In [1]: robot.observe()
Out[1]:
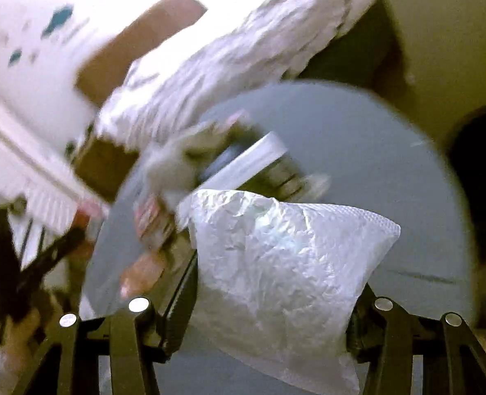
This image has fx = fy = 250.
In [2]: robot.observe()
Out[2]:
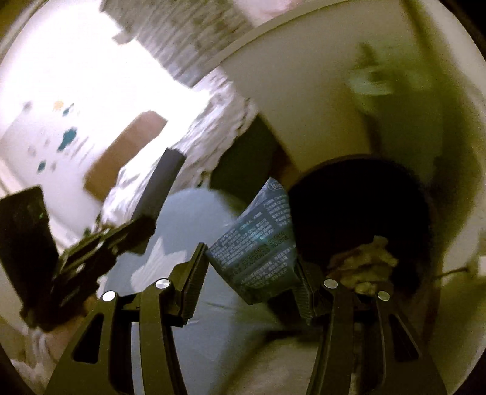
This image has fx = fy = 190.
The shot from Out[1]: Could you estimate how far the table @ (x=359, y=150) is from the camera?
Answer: Around 0.217 m
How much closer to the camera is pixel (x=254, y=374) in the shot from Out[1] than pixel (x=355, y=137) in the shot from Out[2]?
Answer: 0.328 m
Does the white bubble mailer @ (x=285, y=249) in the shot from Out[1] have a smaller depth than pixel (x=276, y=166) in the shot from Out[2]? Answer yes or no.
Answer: Yes
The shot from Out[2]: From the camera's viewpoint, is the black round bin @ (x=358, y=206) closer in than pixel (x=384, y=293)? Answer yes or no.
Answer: No
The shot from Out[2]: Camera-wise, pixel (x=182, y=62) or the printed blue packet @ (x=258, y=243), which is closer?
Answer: The printed blue packet @ (x=258, y=243)
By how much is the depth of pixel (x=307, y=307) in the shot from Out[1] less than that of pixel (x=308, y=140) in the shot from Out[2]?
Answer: 0.512 m
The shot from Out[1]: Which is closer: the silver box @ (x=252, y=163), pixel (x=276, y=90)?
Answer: The silver box @ (x=252, y=163)
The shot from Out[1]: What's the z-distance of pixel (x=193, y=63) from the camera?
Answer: Around 1.338 m
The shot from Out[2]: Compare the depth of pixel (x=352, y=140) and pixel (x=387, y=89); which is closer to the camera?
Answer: Pixel (x=387, y=89)
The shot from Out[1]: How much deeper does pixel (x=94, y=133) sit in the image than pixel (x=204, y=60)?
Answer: Around 0.676 m
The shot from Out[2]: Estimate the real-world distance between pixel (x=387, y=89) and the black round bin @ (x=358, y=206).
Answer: Around 0.230 m
